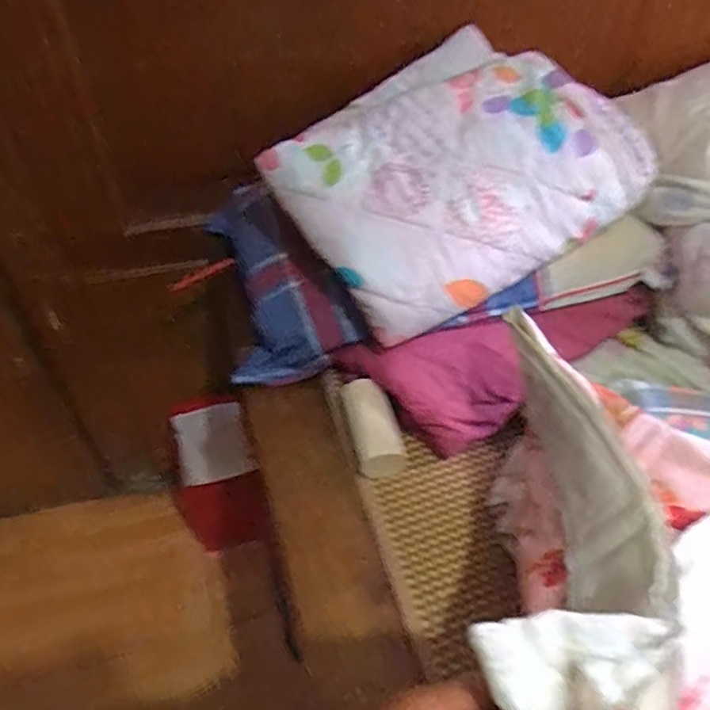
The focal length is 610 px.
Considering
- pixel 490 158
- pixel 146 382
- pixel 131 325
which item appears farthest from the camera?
pixel 146 382

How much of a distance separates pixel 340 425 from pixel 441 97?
18.02 inches

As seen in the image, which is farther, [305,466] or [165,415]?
[165,415]

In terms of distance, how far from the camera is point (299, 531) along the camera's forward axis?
75.7 cm

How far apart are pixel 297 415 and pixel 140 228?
459 mm

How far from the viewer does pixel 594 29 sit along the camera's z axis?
1001mm

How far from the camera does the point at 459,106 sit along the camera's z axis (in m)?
0.812

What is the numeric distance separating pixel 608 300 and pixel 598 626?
0.648 metres

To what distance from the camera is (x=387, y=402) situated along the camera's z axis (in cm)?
82.1

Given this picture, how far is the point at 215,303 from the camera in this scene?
1142 millimetres

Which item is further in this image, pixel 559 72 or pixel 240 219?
pixel 240 219

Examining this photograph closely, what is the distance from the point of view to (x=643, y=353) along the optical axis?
3.092ft

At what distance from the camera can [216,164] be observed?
1.013 meters

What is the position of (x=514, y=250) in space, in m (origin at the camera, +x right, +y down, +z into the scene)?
(0.201, -0.132, 0.775)

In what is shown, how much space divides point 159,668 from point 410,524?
83.2 cm

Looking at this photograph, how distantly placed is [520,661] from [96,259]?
0.868 m

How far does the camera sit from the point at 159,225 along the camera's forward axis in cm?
103.7

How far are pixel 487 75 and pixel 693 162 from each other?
308 millimetres

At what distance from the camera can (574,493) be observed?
0.524 metres

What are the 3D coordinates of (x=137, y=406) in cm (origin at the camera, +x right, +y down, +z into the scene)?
(-45.5, 10.9, 128.6)

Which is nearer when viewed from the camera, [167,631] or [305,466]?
[305,466]

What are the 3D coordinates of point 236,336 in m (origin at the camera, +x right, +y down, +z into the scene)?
(-0.239, -0.038, 1.240)

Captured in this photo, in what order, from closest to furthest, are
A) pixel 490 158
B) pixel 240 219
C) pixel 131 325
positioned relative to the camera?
pixel 490 158, pixel 240 219, pixel 131 325
